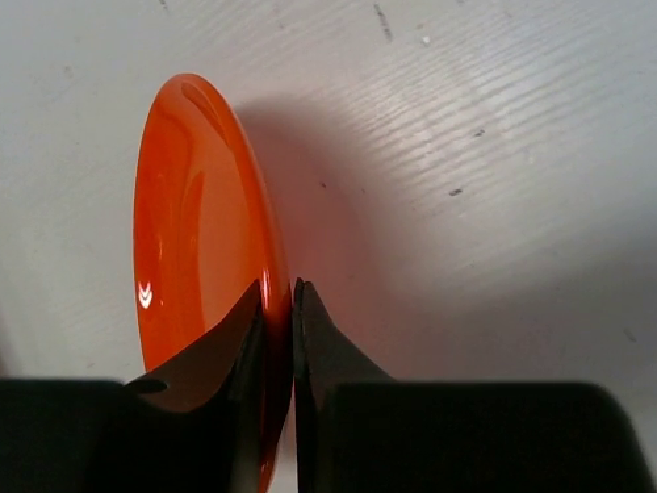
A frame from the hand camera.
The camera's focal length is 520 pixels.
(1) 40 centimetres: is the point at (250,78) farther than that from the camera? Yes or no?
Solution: No
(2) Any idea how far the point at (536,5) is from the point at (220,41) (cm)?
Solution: The distance is about 12.4 centimetres.
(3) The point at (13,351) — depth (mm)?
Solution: I'd estimate 282 millimetres.
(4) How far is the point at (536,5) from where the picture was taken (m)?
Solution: About 0.171 metres from the camera.
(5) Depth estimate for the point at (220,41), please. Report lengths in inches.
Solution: The camera is 8.5 inches from the point at (220,41).
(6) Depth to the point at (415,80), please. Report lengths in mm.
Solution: It's 188 millimetres away.
